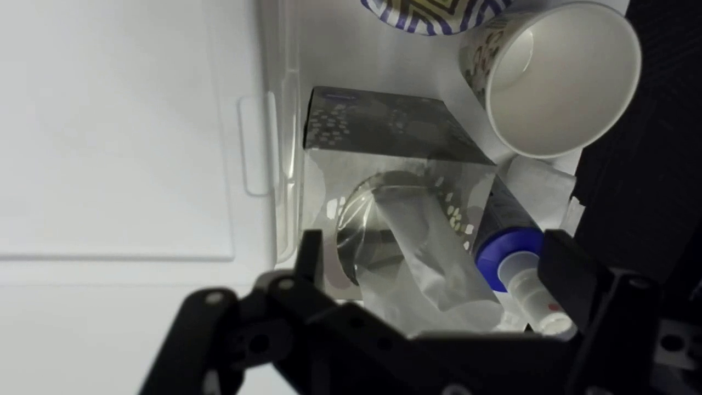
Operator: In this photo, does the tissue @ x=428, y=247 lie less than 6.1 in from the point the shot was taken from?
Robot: no
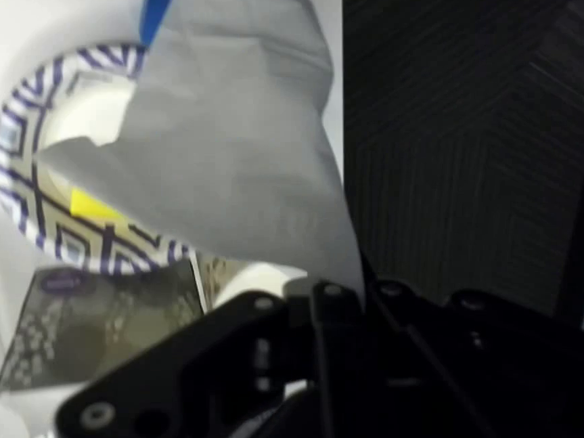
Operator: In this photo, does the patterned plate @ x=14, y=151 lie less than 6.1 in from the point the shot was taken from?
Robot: no
